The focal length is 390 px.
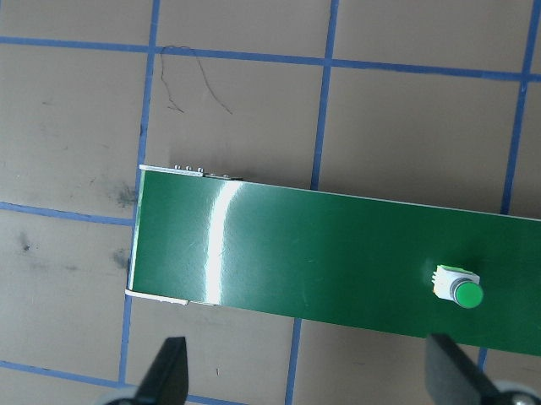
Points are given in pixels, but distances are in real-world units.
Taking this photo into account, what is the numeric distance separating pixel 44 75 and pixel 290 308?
1.547 feet

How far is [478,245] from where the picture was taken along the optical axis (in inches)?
16.91

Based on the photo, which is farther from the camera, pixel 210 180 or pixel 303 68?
pixel 303 68

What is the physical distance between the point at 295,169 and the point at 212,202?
0.407 feet

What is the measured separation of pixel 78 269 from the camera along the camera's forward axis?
56.0 centimetres

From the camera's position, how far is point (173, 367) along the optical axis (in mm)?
124

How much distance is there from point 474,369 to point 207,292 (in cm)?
38.4

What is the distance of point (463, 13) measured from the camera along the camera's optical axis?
1.603 feet

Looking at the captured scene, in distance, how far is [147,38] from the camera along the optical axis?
21.07 inches

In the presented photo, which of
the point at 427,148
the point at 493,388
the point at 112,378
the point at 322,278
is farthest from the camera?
the point at 112,378

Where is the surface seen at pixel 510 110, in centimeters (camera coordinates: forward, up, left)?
(48.7, 11.2, -29.4)

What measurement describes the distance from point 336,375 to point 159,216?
315 mm

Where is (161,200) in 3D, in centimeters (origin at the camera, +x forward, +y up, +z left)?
(47.0, 0.0, 13.6)

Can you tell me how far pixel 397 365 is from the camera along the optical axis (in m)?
0.515

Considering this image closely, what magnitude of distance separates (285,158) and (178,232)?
6.63 inches

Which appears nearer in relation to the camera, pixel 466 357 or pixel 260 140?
pixel 466 357

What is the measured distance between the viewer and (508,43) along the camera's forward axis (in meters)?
0.484

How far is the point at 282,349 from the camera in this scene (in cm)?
53.2

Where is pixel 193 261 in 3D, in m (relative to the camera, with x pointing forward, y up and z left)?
(0.470, -0.075, 0.099)

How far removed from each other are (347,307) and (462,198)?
0.674ft

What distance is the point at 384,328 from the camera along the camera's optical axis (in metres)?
0.446

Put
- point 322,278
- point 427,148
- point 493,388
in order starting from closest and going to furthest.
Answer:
point 493,388 < point 322,278 < point 427,148

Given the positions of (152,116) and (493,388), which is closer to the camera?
(493,388)
